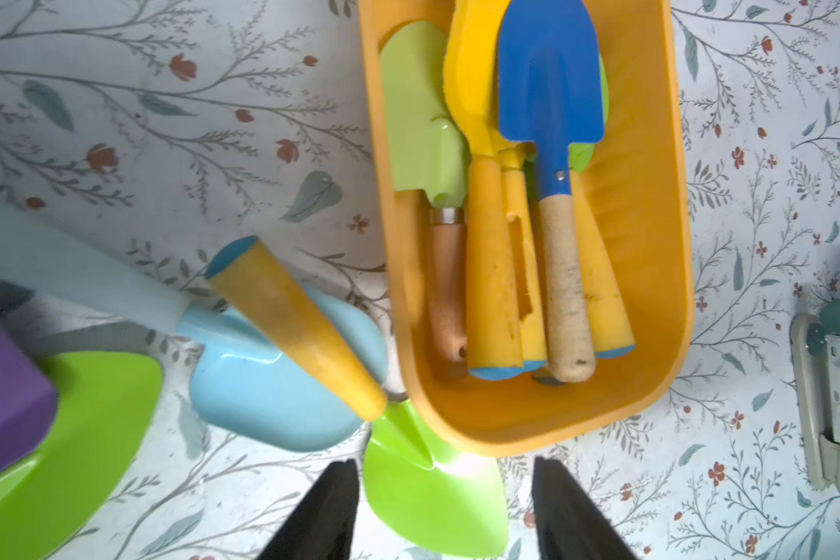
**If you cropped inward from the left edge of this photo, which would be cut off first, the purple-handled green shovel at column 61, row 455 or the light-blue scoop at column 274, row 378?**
The purple-handled green shovel

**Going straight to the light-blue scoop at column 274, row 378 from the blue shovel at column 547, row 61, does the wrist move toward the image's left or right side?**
Left

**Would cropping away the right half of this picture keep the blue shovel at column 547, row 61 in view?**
No

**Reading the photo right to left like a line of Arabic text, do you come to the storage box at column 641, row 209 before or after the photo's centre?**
Before

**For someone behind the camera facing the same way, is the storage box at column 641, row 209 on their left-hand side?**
No

